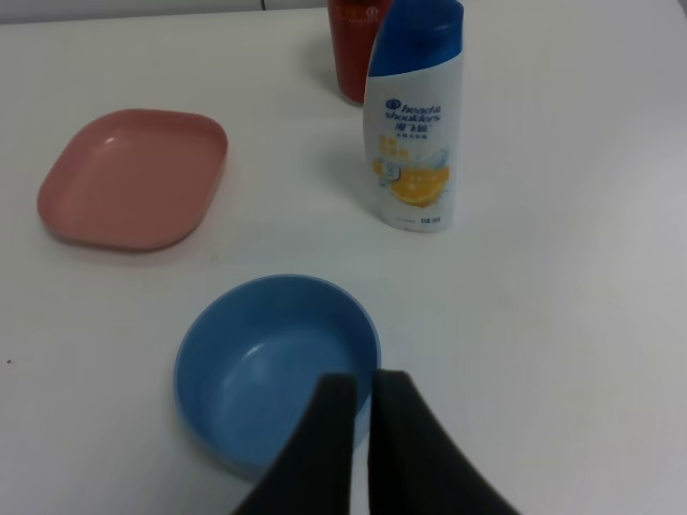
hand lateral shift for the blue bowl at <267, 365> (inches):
1.7 left
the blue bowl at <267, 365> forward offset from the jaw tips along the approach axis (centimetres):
25.0
